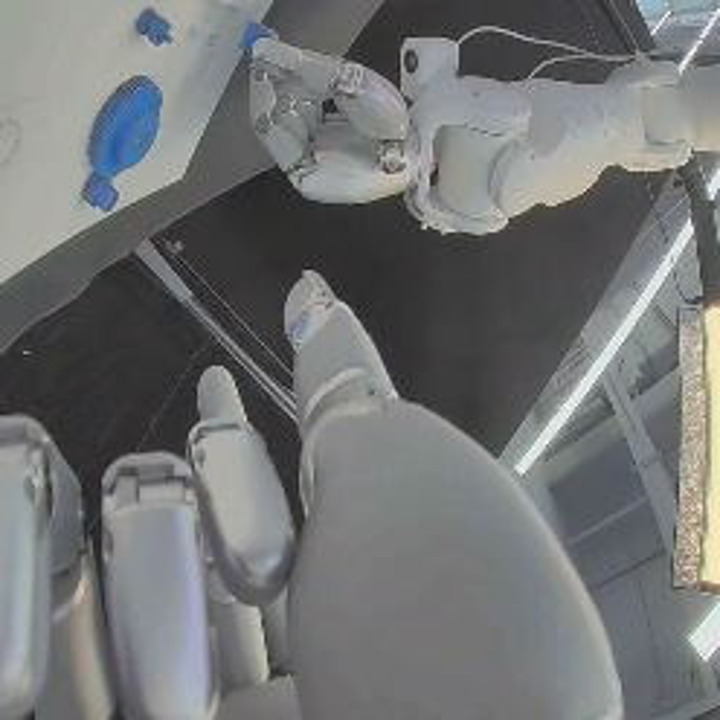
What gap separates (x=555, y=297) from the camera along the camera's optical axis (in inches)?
52.48

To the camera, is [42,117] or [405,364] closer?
[42,117]

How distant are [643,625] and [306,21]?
3.090 meters

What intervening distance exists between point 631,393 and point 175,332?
3041 mm

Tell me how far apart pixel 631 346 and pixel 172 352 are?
10.143ft

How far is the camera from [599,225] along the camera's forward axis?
4.191 ft

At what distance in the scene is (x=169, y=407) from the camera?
83.0 cm

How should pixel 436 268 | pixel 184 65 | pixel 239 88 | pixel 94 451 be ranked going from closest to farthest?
pixel 184 65 < pixel 239 88 < pixel 94 451 < pixel 436 268

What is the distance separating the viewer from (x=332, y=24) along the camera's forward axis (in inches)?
19.89

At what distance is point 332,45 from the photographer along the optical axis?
1.895ft

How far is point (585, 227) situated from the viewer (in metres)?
1.269

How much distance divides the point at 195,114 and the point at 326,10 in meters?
0.224

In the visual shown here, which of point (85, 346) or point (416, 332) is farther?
point (416, 332)

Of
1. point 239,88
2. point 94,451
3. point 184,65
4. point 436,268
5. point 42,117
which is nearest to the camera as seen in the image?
point 42,117

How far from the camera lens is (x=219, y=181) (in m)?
0.563

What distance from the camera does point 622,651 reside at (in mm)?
2012

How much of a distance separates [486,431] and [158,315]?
1174 mm

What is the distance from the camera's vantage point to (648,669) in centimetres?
184.9

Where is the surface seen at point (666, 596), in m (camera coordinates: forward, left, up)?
(1.988, -2.116, -1.178)

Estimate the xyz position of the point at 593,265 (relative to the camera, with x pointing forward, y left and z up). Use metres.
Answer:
(1.323, -0.865, 0.305)

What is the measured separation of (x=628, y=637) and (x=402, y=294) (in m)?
2.500

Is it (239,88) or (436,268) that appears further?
(436,268)

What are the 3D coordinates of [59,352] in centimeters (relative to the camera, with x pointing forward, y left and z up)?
(61.6, 56.9, 3.2)
